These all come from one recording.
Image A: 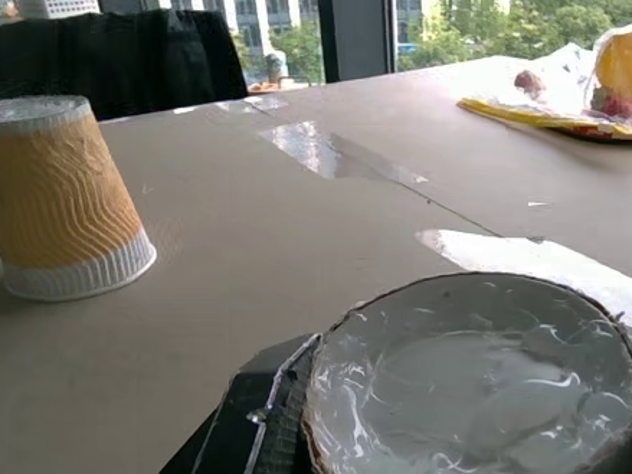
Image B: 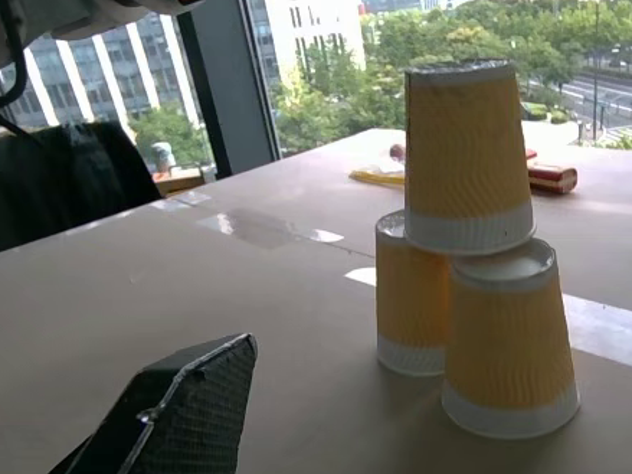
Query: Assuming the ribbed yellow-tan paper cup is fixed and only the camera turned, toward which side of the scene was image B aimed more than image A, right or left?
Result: left
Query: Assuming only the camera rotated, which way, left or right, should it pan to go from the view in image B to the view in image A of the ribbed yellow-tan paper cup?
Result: right
